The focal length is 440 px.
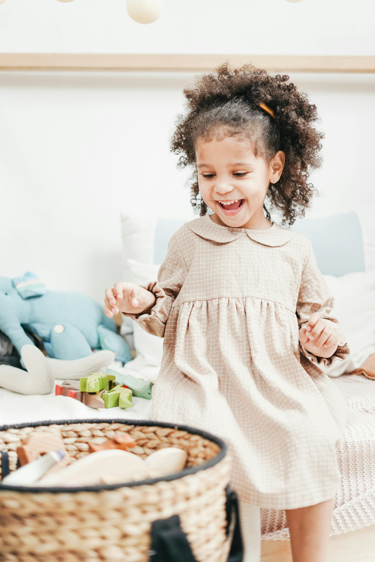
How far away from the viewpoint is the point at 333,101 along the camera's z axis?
148cm

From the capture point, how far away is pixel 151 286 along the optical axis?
0.84m

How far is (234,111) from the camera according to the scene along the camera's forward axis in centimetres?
81

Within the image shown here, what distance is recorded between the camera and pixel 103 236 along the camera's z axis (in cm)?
147

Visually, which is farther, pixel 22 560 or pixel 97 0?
pixel 97 0

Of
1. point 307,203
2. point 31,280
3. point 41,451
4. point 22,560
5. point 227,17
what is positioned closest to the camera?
point 22,560

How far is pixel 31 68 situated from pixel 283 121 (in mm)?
884

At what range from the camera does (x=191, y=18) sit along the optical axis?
142 cm

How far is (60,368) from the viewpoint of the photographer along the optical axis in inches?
41.4

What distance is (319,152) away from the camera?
132 centimetres

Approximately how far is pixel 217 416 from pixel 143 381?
341mm

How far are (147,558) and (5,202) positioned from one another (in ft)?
4.22

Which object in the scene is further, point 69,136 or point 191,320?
point 69,136

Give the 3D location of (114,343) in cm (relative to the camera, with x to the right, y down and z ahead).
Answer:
(-20, 17, 121)

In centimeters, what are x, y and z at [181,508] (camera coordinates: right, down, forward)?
(-1, 21, 41)

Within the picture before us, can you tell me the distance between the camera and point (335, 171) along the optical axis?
1.52 metres

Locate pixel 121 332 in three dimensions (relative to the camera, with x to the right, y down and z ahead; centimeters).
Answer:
(-20, 16, 133)

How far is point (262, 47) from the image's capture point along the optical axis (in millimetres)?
1440

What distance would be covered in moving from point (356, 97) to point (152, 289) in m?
1.11

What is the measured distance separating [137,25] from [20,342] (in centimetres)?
105

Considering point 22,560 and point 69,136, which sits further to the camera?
point 69,136

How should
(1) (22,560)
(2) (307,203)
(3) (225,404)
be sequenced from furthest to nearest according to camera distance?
(2) (307,203) > (3) (225,404) > (1) (22,560)

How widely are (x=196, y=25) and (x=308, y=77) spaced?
1.32ft
